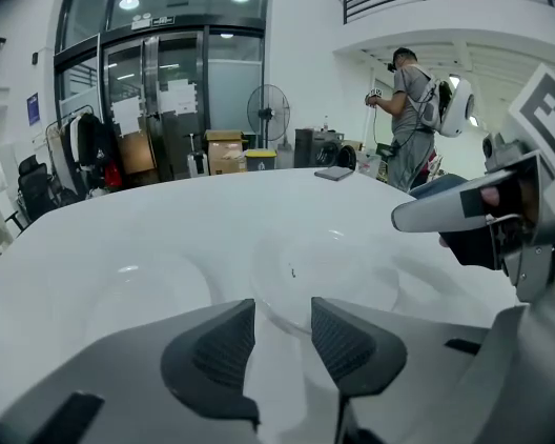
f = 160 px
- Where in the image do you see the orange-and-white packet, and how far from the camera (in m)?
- I don't see any orange-and-white packet in this image.
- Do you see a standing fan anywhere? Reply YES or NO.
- YES
